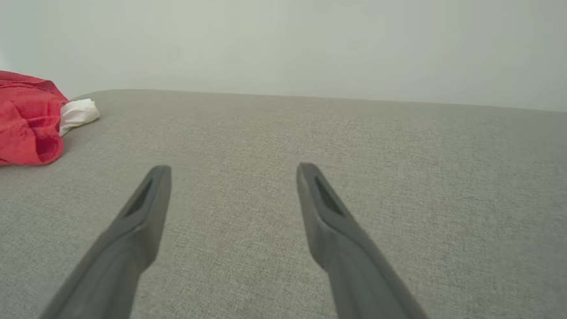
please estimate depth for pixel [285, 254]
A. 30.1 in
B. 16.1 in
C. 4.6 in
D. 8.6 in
D
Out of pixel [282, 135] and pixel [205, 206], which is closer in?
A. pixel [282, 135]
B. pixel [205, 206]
B
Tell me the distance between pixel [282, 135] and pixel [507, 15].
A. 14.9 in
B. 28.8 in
A
